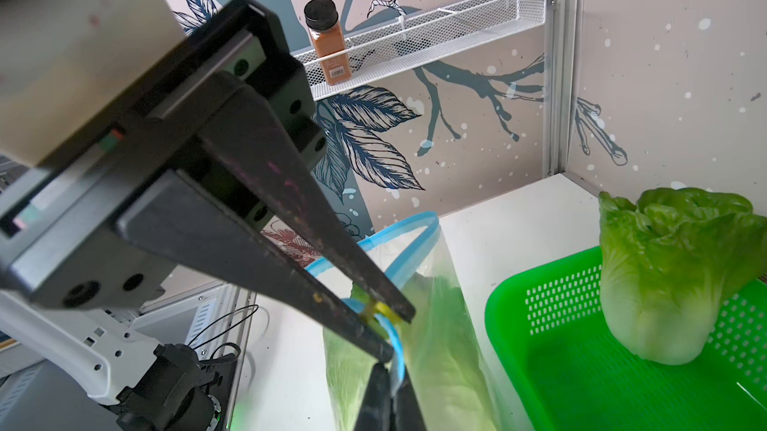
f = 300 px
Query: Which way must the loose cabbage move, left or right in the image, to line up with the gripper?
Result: Left
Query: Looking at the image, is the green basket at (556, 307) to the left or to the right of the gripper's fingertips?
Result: Right
